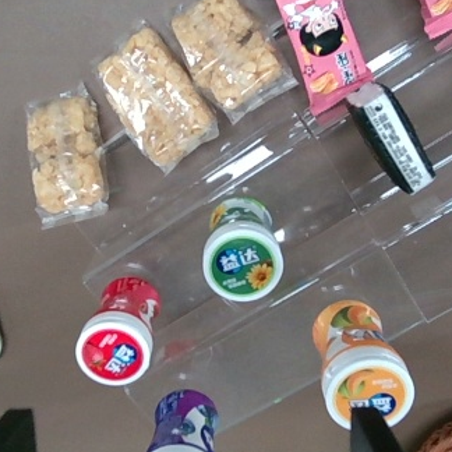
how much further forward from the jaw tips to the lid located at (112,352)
About 23.3 centimeters

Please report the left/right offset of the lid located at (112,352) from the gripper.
8.0 centimeters to the left

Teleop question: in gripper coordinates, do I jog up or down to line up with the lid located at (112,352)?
Down

